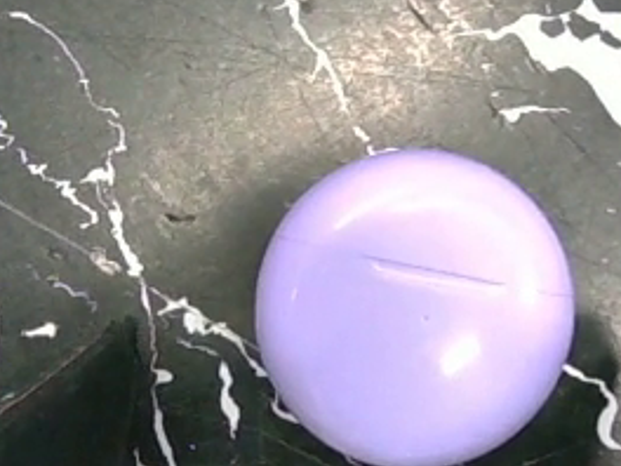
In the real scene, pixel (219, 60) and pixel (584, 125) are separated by 6 cm, point to point.
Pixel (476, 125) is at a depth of 15 cm.
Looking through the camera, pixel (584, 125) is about 15 cm away.
